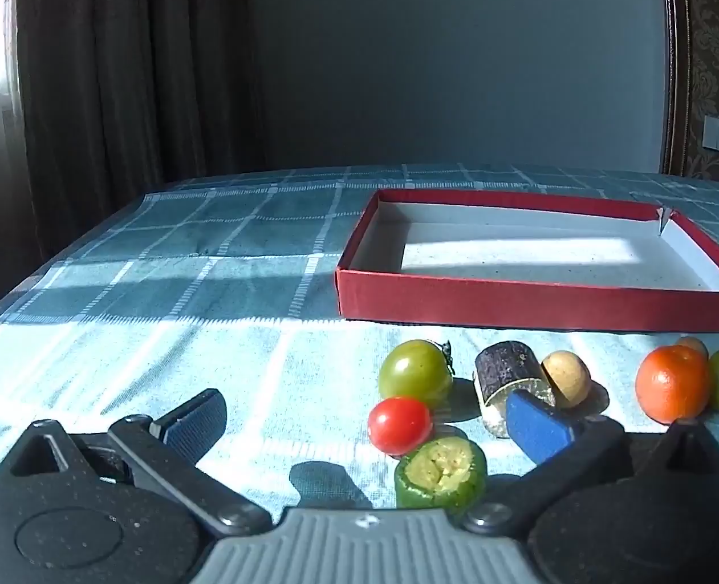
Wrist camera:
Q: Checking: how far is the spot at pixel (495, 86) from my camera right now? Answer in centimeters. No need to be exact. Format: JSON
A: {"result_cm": 105}
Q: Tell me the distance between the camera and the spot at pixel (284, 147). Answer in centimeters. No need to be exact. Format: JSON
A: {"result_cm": 133}
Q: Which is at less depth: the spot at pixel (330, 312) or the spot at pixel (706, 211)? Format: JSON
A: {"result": "spot at pixel (330, 312)"}
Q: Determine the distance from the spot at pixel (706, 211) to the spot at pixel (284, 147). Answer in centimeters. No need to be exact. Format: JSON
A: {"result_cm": 120}
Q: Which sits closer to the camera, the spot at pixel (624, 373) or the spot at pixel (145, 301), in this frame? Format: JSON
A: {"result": "spot at pixel (624, 373)"}
